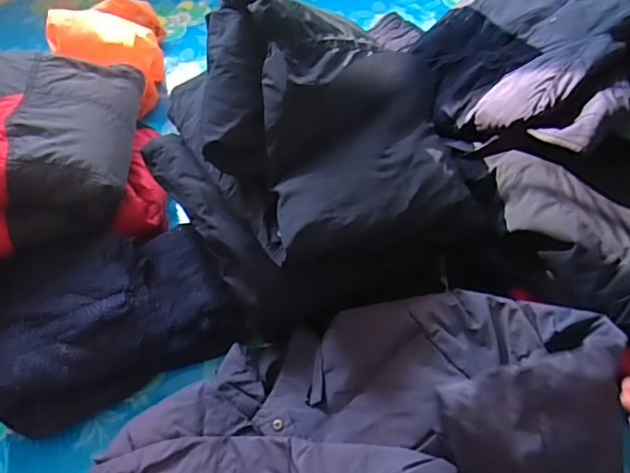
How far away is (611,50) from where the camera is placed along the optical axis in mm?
728

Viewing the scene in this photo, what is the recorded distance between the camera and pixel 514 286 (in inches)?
30.90

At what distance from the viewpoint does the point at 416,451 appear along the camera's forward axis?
0.61m

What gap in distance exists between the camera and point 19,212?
0.81 m

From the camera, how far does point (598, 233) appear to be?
2.243ft

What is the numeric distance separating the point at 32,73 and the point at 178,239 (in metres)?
0.38

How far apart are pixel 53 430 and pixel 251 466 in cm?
29.4

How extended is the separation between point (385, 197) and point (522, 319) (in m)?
0.22

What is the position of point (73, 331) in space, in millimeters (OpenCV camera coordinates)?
(-325, 128, 737)

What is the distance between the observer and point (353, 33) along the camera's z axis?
83.1cm

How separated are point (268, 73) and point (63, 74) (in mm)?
422

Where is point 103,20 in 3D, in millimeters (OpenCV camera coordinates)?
(-430, -437, 1127)

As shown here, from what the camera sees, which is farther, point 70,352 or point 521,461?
point 70,352

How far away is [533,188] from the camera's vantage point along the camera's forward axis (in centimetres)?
73.9

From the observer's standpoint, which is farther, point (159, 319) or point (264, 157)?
point (159, 319)

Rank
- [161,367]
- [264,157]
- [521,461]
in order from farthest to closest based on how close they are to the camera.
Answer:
[161,367], [264,157], [521,461]

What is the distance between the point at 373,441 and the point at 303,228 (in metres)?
0.26

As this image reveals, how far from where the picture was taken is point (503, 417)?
1.922 ft

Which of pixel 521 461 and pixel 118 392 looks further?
pixel 118 392

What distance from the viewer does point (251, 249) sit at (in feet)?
2.39

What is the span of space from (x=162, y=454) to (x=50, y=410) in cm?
18.3

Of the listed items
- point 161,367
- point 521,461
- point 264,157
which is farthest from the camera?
point 161,367

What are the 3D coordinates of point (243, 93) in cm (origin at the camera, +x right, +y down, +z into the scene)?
(-9.3, -18.7, 72.7)
